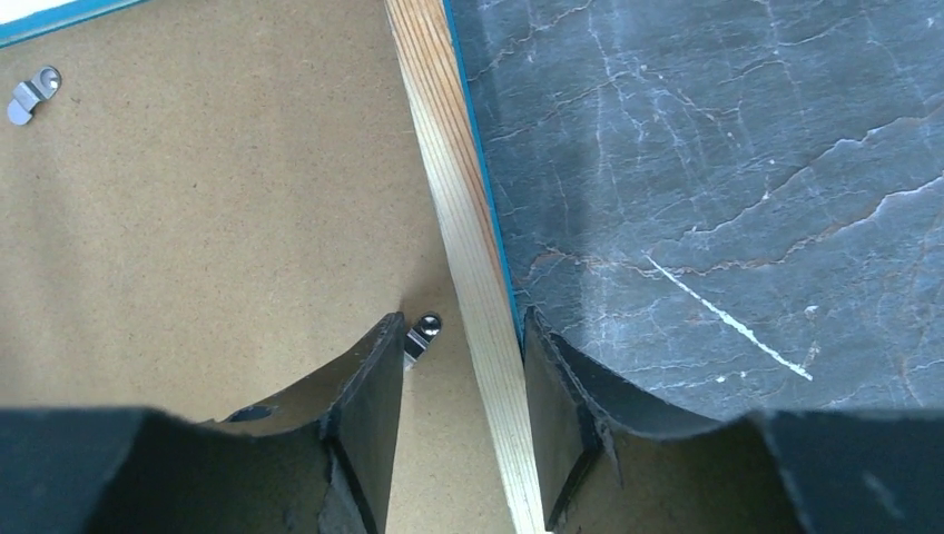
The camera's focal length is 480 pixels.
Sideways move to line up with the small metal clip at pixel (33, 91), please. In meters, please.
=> left 0.137
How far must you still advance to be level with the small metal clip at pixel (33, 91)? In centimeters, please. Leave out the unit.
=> 5.8
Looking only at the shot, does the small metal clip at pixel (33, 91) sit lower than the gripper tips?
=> no
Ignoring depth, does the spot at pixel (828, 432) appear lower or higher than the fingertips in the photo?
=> lower
